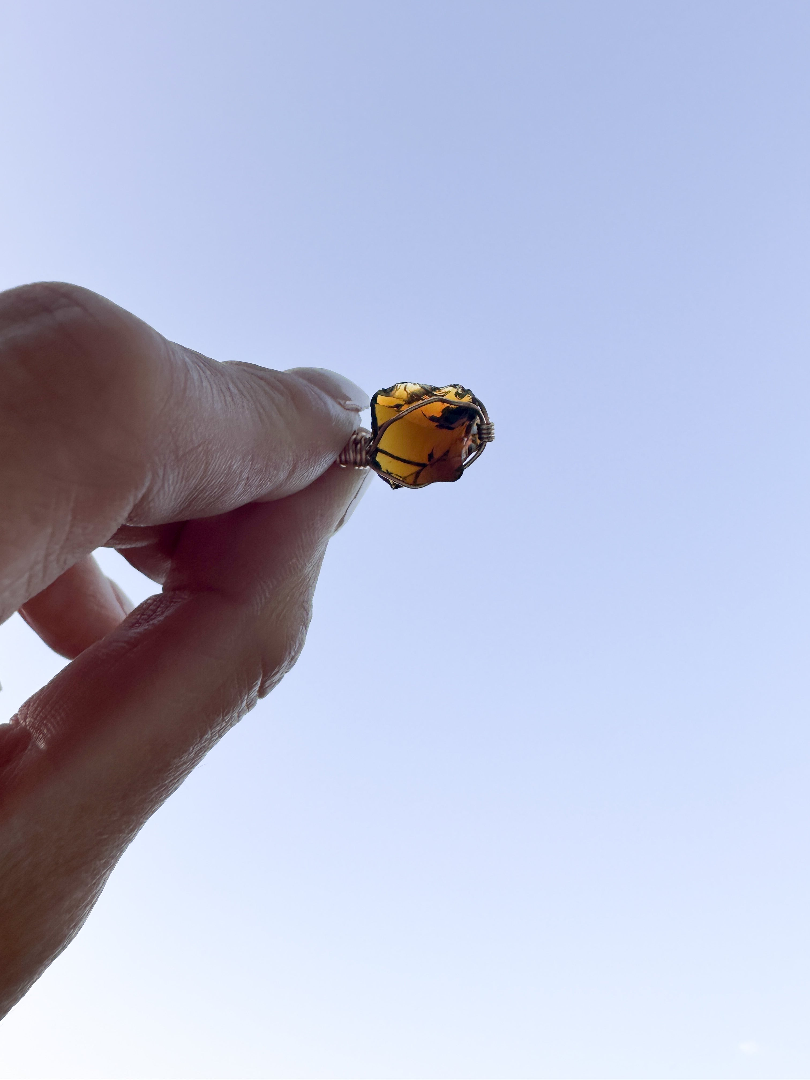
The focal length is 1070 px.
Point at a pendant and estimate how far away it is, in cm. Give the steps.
Position in the image: (420, 434)
Edge pixels: (338, 457), (489, 419)
Size in the image = √((489 - 338)² + (457 - 419)²) = 156 px
Actual size ≈ 2.6 cm
Distance = focal length × actual size / size in the image = 1070 × 2.6 / 156 = 17.8 cm
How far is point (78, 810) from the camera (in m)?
0.15
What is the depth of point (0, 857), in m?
0.15
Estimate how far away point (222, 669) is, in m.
0.17
